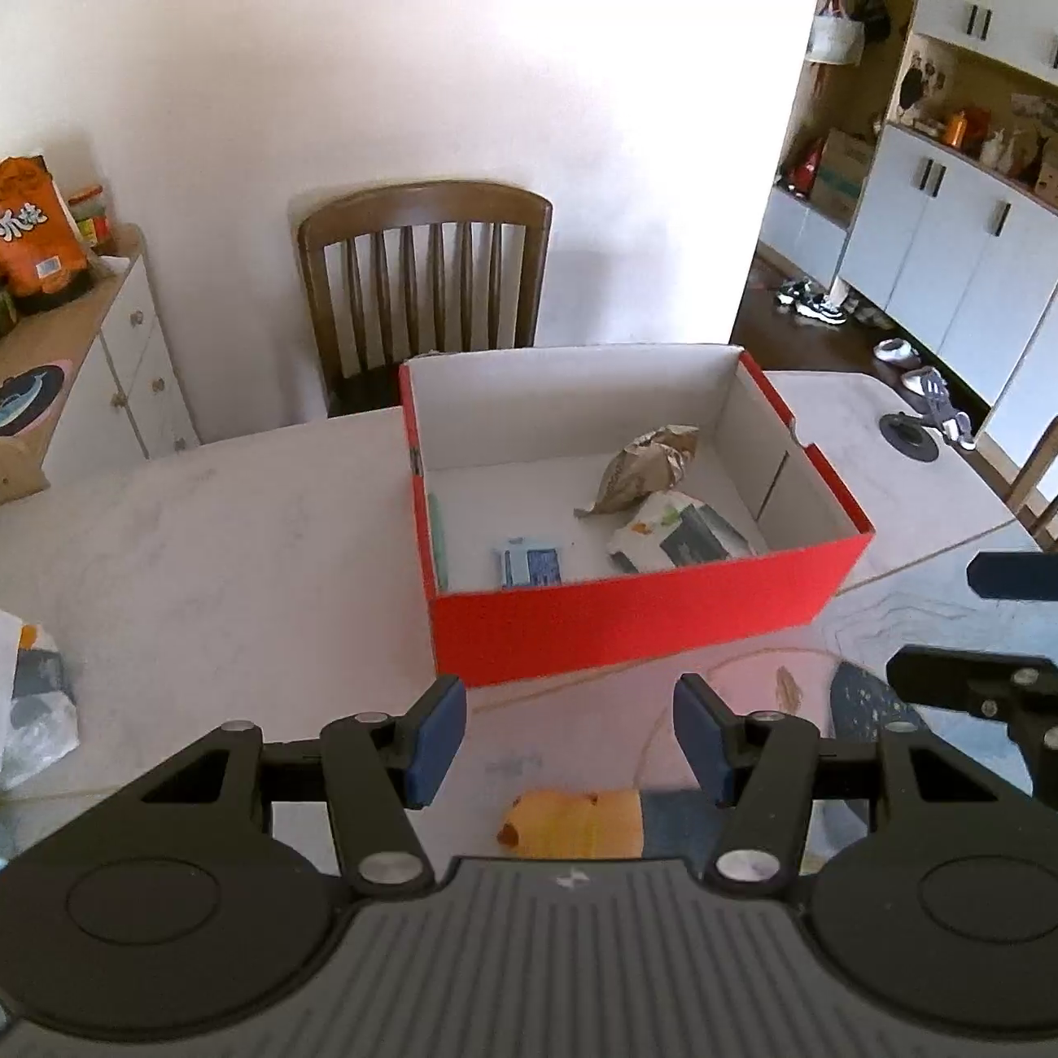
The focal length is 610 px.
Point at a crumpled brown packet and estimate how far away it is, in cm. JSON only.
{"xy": [650, 469], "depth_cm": 45.9}
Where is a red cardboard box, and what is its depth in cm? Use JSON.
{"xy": [634, 627], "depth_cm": 37.7}
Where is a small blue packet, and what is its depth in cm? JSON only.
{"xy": [531, 564], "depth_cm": 44.3}
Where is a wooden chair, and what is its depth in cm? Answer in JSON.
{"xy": [427, 203], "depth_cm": 95.5}
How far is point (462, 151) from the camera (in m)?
0.92
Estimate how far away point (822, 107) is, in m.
2.21
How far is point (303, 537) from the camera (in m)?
0.46
